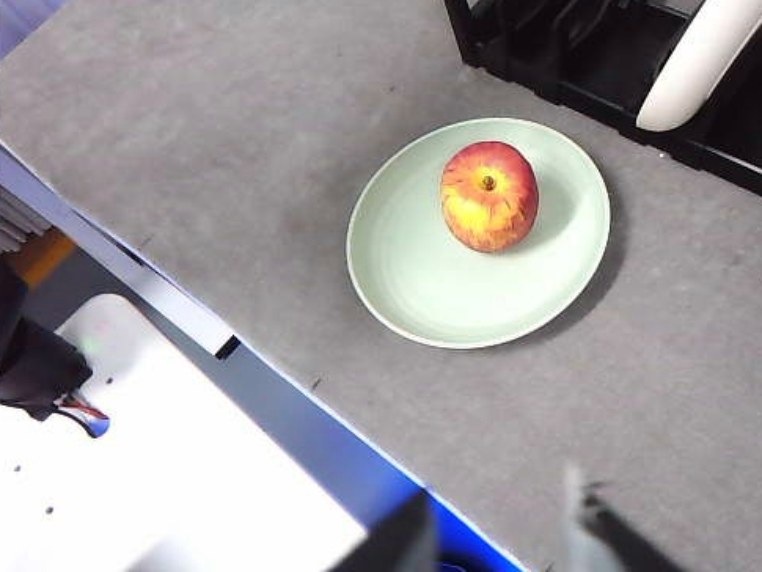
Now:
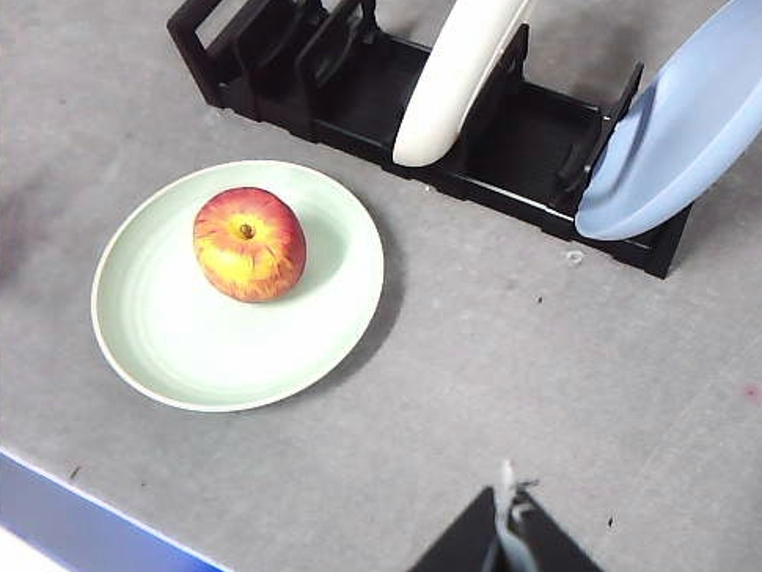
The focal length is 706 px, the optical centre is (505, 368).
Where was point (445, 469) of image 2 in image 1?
[643, 434]
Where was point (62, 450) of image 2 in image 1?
[308, 362]
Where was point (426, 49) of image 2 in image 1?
[682, 15]
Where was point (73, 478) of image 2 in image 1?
[314, 388]
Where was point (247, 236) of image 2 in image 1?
[488, 188]
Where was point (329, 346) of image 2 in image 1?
[546, 300]
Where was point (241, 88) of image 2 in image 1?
[496, 49]
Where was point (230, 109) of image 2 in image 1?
[483, 68]
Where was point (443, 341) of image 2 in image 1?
[658, 310]
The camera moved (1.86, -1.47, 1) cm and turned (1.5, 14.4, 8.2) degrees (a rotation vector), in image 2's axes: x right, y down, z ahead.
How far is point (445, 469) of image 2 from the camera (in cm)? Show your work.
Same point in image 1: (643, 434)
Lens distortion: small
Without the rotation = (643, 434) rotated by (-1.5, -14.4, -8.2) degrees = (474, 444)
Disparity in x = 474 - 445 = 29 px
Pixels from centre = 474 - 505 = -31 px
Depth = (focal length * move right - pixels from centre * move ahead) / disparity = (706 * 1.86 - (-31) * 1) / 29 = (1313.16 - (-31)) / 29 = 1344.16 / 29 = 46.4 cm
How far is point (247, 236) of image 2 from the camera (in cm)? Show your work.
Same point in image 1: (488, 188)
Lens distortion: small
Without the rotation = (488, 188) rotated by (-1.5, -14.4, -8.2) degrees = (281, 218)
Disparity in x = 281 - 247 = 34 px
Pixels from centre = 281 - 505 = -224 px
Depth = (focal length * move right - pixels from centre * move ahead) / disparity = (706 * 1.86 - (-224) * 1) / 34 = (1313.16 - (-224)) / 34 = 1537.16 / 34 = 45.2 cm
